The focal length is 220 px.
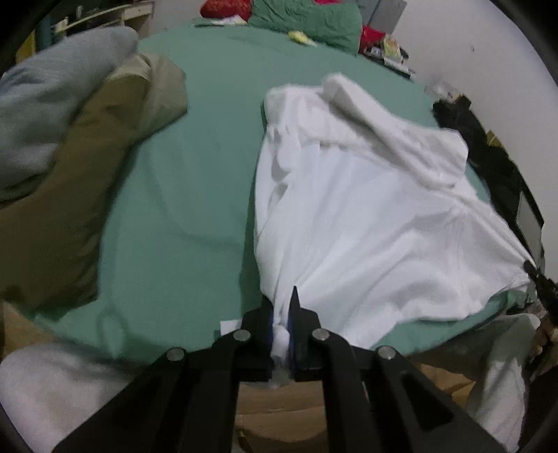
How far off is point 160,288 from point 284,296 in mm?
95

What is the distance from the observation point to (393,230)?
0.480 feet

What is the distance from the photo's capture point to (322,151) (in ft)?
0.559

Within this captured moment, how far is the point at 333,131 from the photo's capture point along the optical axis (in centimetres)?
19.6

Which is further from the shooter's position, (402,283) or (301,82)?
(301,82)

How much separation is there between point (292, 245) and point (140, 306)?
4.63 inches

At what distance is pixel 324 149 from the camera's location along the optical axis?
0.571 feet

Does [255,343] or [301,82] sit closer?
[255,343]

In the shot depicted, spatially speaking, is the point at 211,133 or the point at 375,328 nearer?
the point at 375,328

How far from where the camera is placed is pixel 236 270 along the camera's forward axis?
5.89 inches

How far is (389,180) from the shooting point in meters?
0.175

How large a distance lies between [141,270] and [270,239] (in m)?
0.105

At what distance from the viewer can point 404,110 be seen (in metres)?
0.469

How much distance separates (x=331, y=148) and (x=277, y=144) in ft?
0.166

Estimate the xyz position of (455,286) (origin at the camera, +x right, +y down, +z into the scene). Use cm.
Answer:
(16.6, 4.7, 14.4)

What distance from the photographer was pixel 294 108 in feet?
0.627

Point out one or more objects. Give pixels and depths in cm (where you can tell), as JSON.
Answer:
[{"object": "olive garment", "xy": [87, 181]}, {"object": "white garment", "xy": [366, 216], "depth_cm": 14.6}, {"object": "green bedsheet", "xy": [195, 174], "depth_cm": 18.3}, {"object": "pale blue blanket", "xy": [52, 105]}]

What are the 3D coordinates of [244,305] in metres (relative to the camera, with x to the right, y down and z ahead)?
(-0.023, 0.048, 0.142)
